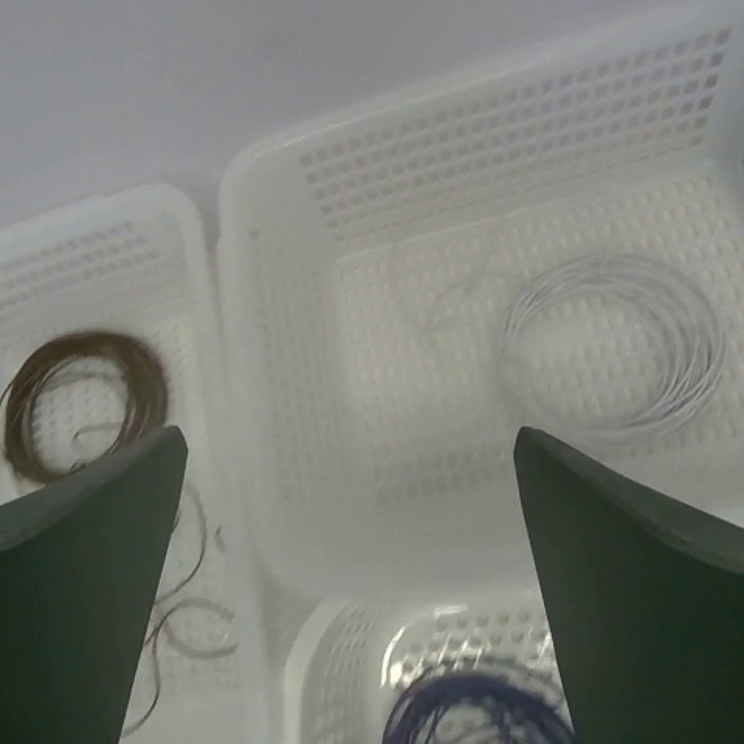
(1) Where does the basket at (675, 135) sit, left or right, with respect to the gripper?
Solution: right
